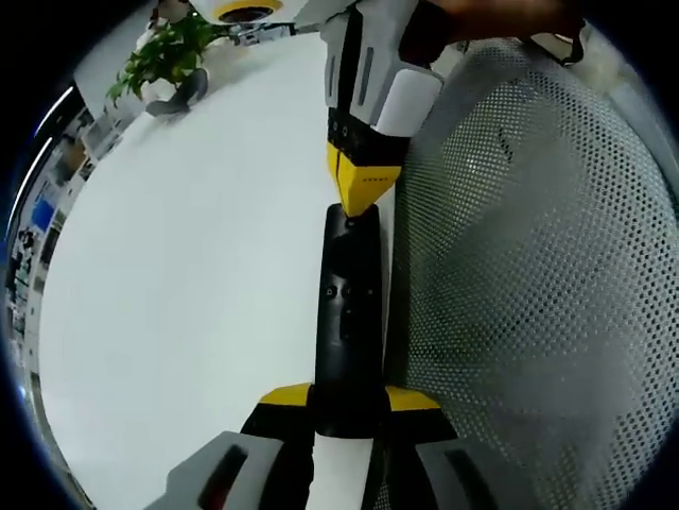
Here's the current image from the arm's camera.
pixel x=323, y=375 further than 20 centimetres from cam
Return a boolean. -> False
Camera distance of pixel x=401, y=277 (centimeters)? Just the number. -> 14.9
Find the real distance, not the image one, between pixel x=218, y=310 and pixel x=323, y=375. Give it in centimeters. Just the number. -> 9.5
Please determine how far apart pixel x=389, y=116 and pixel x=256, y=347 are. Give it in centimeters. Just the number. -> 14.9
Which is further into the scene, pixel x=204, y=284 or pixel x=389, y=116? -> pixel x=204, y=284
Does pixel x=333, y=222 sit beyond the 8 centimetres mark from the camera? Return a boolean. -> True
